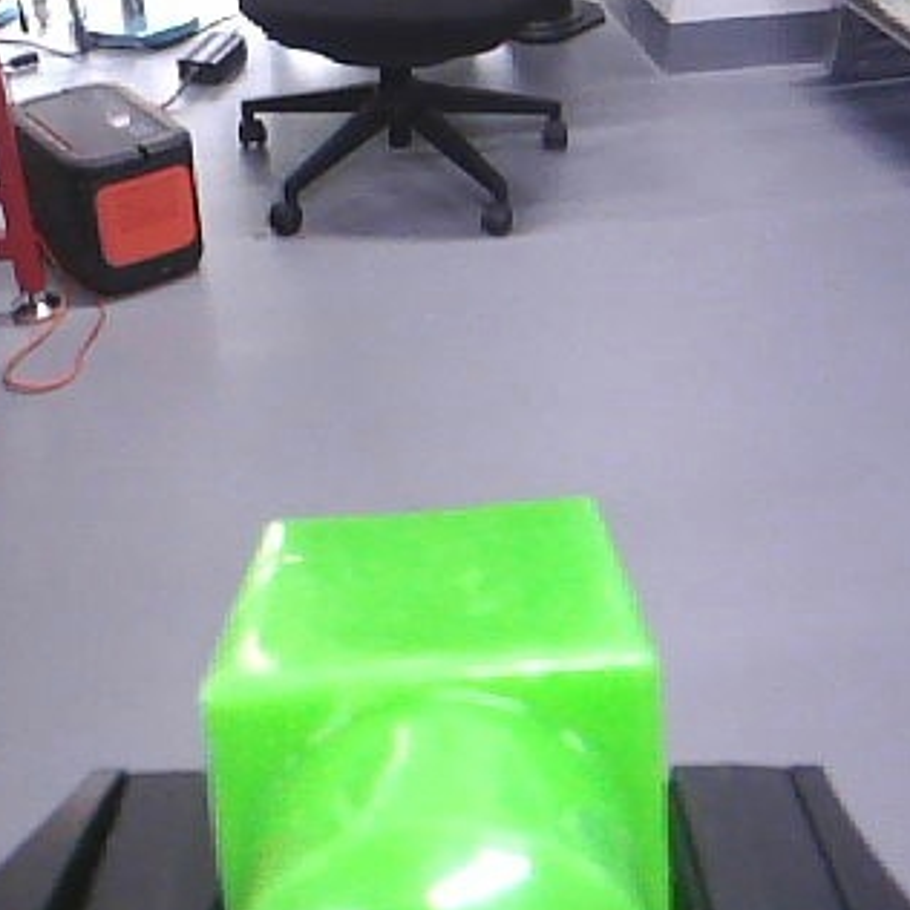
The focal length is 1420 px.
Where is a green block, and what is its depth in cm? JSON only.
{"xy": [433, 813], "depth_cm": 8.7}
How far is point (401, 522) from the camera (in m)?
0.121
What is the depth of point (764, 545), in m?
1.779
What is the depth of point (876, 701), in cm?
156.6
